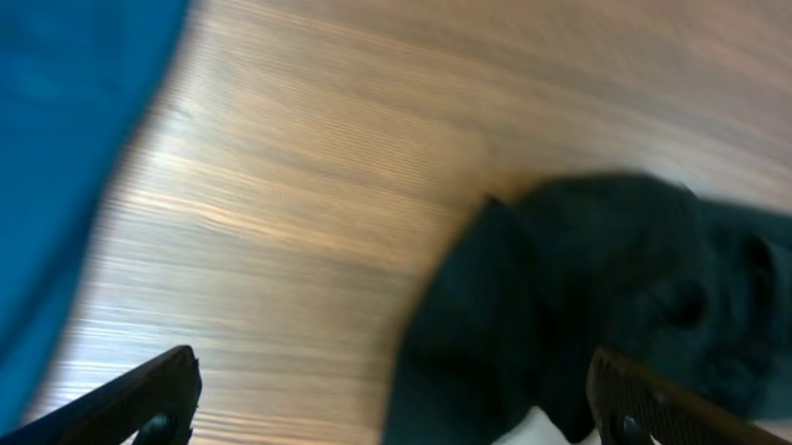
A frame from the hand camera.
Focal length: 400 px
Does a leftward nudge carry the blue garment at (87, 48) away from the centre or toward the centre of the image?
A) toward the centre B) away from the centre
Answer: B
Does the part of the blue garment at (87, 48) lie within pixel columns width / 2 to width?
A) yes B) no
Answer: B
The cloth at (623, 265) gets reached by a sideways scan starting at the image centre if the scan goes which way, right or left?
A) right B) left
Answer: A
Hit the cloth at (623, 265) sideways toward the farthest side edge of the frame. Which way is that, left or right?
A) left B) right
Answer: A
